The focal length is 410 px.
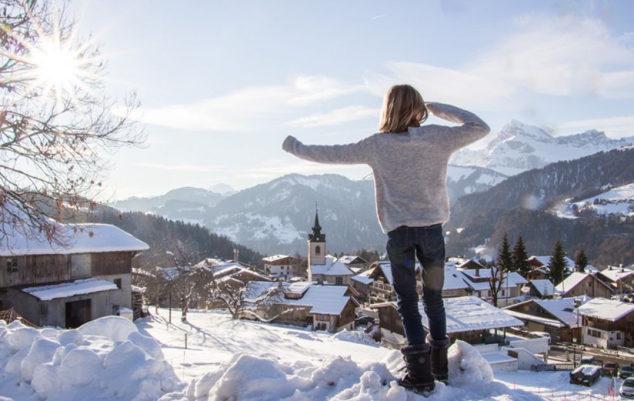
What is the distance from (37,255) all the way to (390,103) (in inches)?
976

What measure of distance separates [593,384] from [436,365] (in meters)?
20.1

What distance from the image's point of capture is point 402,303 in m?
3.73

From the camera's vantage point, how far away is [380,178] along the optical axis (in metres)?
3.73

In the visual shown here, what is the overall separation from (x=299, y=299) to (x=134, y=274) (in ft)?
56.4

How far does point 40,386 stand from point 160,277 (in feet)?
100

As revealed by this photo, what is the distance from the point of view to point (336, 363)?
3.86m

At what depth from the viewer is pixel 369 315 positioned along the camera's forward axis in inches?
1986

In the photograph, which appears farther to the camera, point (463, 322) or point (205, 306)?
point (205, 306)

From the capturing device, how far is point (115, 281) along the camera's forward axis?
87.1 feet

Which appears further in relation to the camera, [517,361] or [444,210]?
[517,361]

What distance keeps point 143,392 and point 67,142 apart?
541 centimetres

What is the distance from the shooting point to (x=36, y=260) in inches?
880

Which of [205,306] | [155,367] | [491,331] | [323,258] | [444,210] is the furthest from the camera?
[323,258]

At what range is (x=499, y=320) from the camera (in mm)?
26578

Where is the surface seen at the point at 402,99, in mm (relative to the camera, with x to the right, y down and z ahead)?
(762, -907, 3650)

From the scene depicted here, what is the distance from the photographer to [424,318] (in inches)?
855

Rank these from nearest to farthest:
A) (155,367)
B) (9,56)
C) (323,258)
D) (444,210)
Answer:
(444,210) → (155,367) → (9,56) → (323,258)

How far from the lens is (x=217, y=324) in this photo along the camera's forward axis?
2955cm

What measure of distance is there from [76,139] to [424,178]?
712 cm

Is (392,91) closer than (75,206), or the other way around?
(392,91)

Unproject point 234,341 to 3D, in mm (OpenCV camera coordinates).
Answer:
(-4514, 7738, 22453)

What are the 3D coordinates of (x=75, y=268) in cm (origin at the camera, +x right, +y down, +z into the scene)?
(-1430, 406, 2420)
